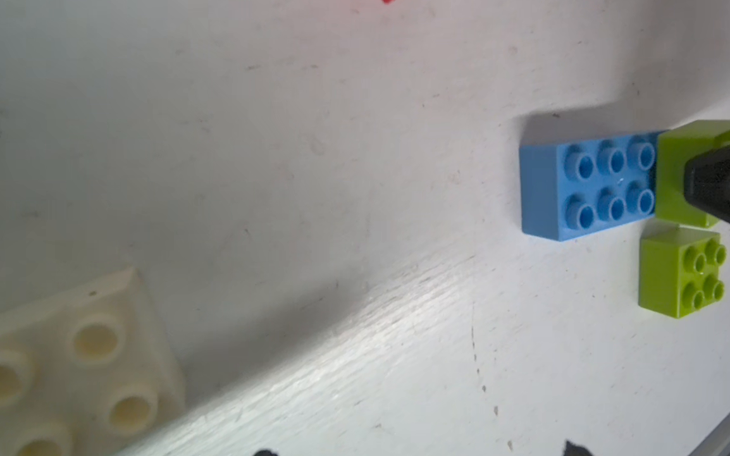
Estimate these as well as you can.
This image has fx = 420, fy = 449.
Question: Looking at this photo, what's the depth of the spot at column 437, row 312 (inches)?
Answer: Approx. 5.7 in

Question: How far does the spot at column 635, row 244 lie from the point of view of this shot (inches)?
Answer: Approx. 7.1 in

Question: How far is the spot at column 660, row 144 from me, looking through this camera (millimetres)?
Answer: Approx. 150 mm

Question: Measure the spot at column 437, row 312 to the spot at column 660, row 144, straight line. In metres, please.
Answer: Approx. 0.106 m

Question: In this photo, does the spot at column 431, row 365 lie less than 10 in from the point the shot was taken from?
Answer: Yes

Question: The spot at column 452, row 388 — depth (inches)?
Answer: Approx. 6.0 in

